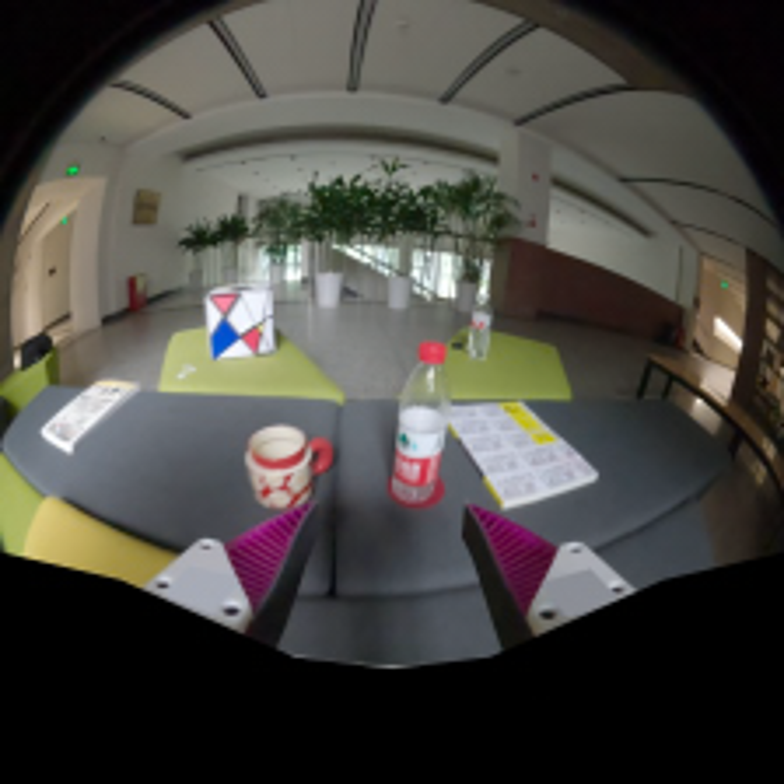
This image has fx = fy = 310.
In reality, the bottle near 421,418 is 0.06 metres wide.
Judging by eye, the bottle near 421,418 is 0.37 metres from the camera.
The 3D distance between the bottle near 421,418 and the box near 239,323 comes to 0.73 metres.
The depth of the small cup near 281,467 is 0.36 metres.
